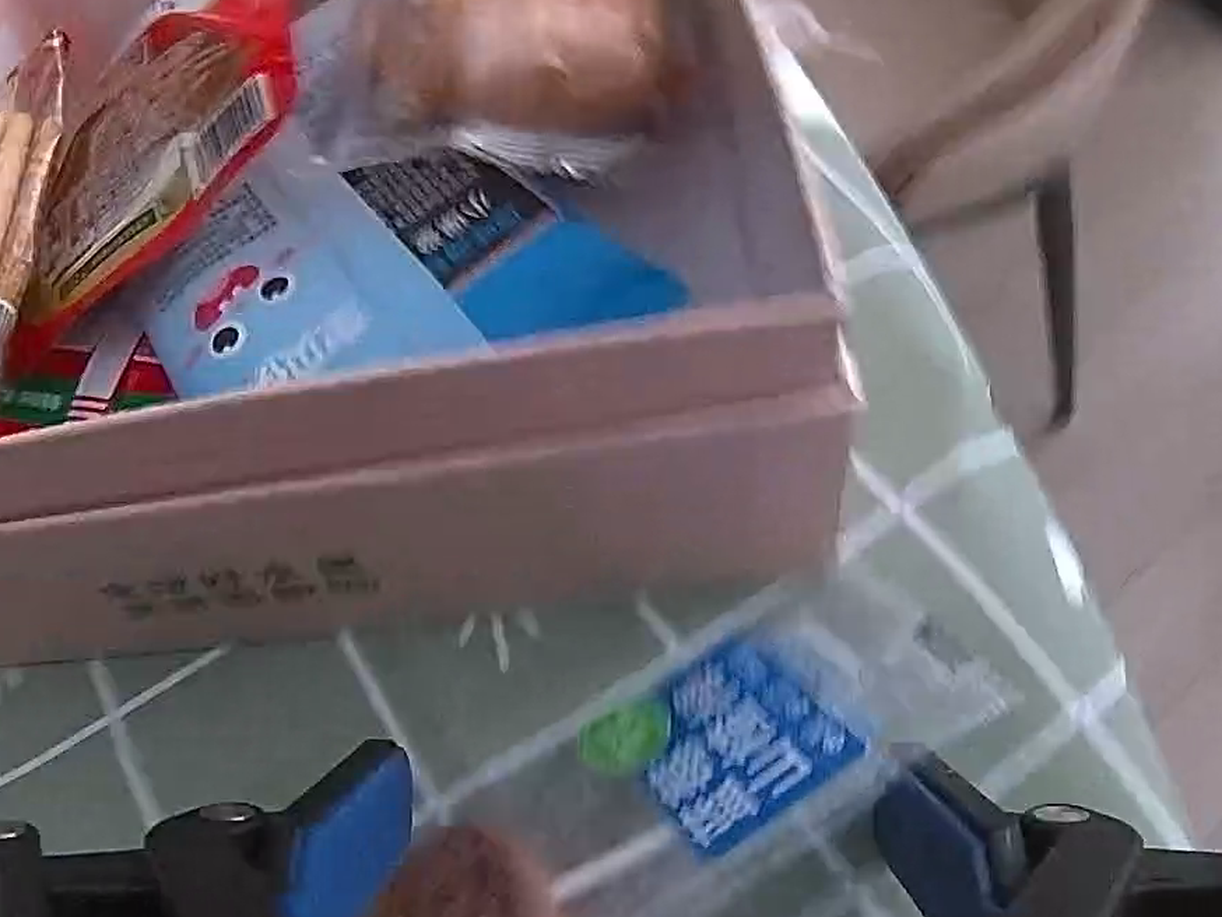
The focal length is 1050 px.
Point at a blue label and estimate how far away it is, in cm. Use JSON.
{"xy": [758, 744], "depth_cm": 16.6}
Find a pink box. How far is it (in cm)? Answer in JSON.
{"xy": [673, 448], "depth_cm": 14.1}
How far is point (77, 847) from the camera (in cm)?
16.5
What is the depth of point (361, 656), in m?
0.18
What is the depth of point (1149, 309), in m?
1.19
